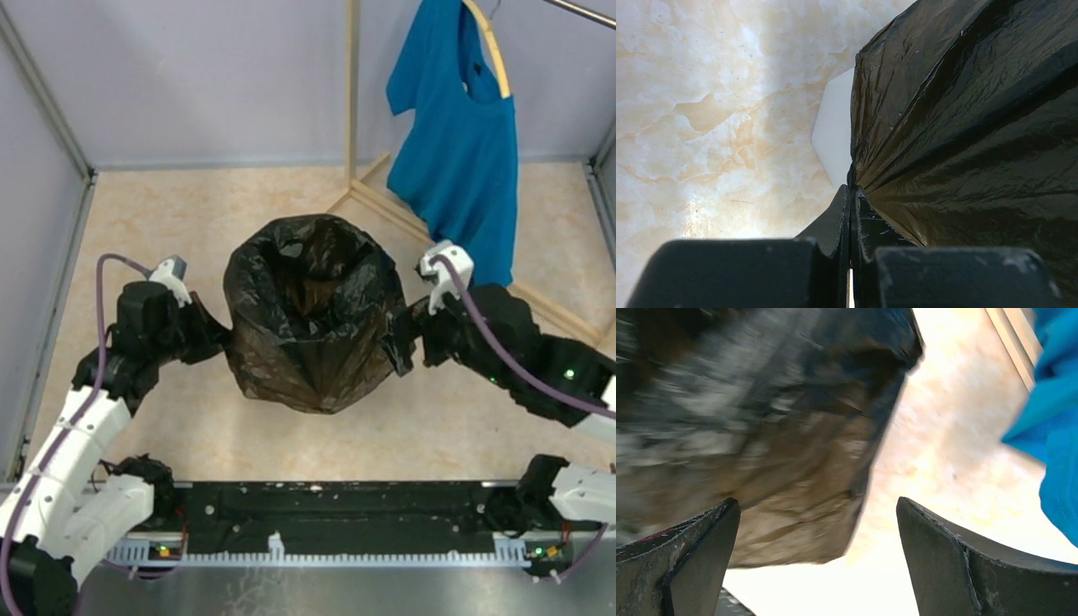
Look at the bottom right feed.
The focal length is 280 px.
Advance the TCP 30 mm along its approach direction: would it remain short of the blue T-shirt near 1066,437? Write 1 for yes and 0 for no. 1
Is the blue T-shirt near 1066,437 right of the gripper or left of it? Going by the photo, right.
